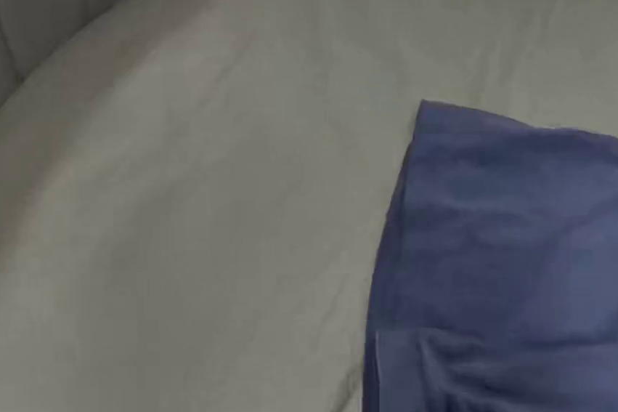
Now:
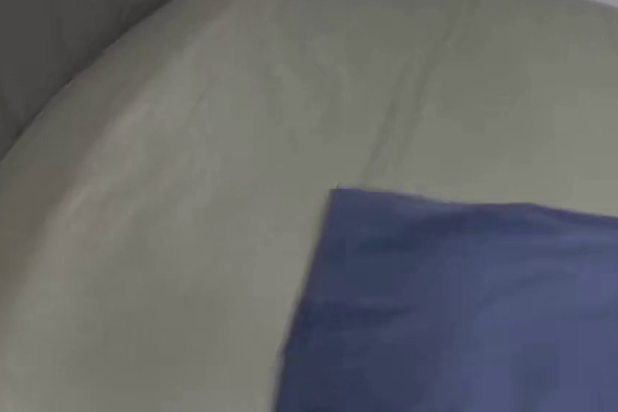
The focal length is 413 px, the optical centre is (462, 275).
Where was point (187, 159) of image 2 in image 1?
[209, 126]
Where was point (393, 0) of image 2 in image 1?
out of view
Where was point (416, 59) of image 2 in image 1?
[495, 41]
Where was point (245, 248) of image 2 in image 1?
[276, 258]
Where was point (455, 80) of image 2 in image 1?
[541, 71]
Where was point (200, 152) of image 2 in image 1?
[226, 119]
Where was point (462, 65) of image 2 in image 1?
[547, 56]
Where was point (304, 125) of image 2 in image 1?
[362, 100]
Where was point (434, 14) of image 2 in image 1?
out of view
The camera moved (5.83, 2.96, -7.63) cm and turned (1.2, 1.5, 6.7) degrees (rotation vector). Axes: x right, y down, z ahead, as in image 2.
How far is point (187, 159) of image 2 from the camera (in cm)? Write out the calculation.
Same point in image 1: (209, 126)
Lens distortion: too large to triangulate
Estimated depth ≈ 35.2 cm
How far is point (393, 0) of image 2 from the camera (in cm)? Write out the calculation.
Same point in image 1: out of view, so can't triangulate
Estimated depth ≈ 64.1 cm
